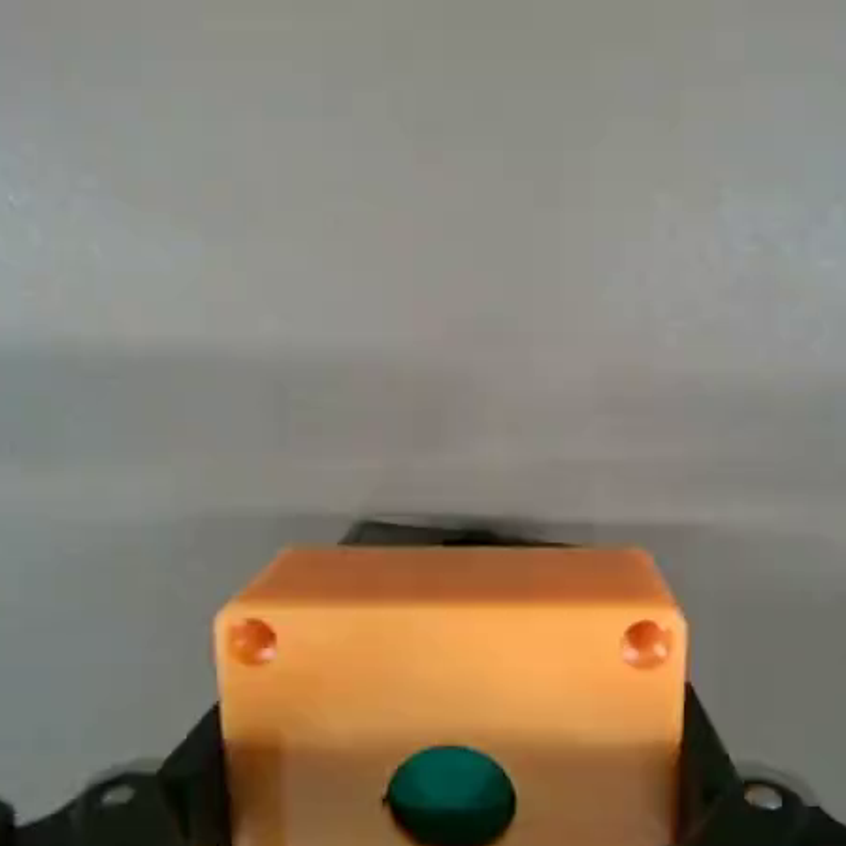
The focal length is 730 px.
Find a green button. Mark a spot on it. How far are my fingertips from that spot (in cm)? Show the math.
Where the fingertips would meet: pixel (467, 699), depth ≈ 15.6 cm
Green button: pixel (451, 796), depth ≈ 12.2 cm
Forward = object depth - fingertip depth = 12.2 - 15.6 = -3.4 cm
Right of the fingertips ≈ -0.1 cm
Down from the fingertips ≈ 0.5 cm
Distance = sqrt(forward^2 + right^2 + down^2) = sqrt((-3.4)^2 + (-0.1)^2 + 0.5^2) = 3.4 cm
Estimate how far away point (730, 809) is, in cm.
9.6
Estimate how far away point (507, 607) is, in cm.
11.5
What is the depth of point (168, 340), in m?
0.19
